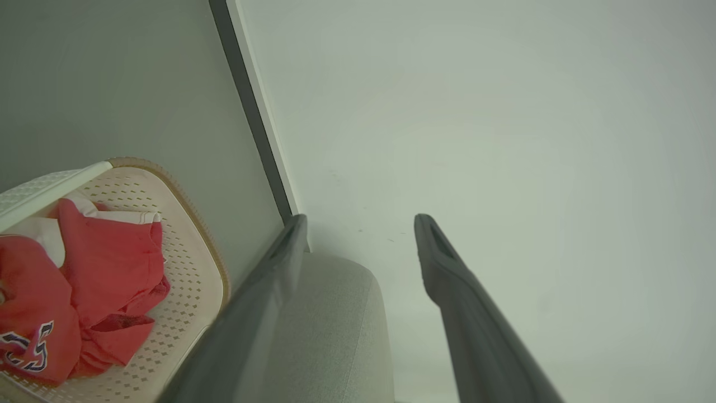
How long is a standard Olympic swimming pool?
50 metres

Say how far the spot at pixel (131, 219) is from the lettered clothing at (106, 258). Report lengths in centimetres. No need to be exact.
approx. 6 centimeters

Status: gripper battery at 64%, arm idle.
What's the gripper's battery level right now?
64%

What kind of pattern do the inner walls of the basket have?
They are covered in rows of small holes.

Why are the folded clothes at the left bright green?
They aren't green; they're mostly red.

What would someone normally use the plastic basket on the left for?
It is normally used for holding or carrying laundry.

